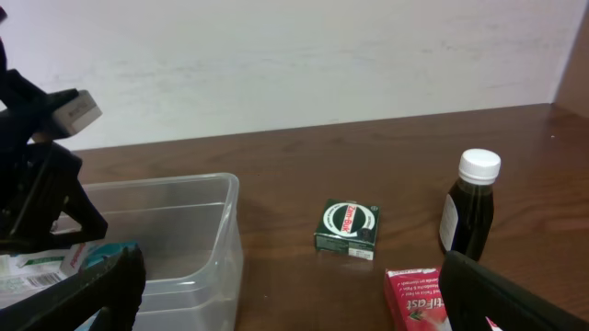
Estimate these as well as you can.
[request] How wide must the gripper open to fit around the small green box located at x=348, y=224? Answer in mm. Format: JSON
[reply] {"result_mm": 60}
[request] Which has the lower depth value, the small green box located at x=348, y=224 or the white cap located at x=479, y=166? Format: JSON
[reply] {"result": "white cap"}
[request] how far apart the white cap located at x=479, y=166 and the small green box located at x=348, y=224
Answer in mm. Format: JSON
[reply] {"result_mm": 137}
